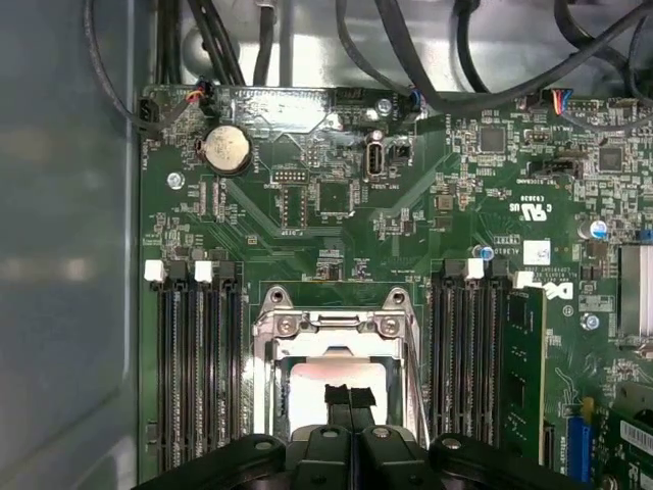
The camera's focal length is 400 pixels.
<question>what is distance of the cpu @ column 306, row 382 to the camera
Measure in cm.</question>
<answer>around 17.8 centimeters</answer>
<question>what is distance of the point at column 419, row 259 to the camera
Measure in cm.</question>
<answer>around 19.0 centimeters</answer>
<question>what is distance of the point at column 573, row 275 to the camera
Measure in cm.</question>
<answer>around 19.3 centimeters</answer>
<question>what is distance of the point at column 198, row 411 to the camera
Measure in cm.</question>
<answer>around 18.4 centimeters</answer>
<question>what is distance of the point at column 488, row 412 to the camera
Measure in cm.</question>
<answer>around 18.9 centimeters</answer>
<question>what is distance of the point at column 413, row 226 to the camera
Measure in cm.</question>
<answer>around 19.0 centimeters</answer>
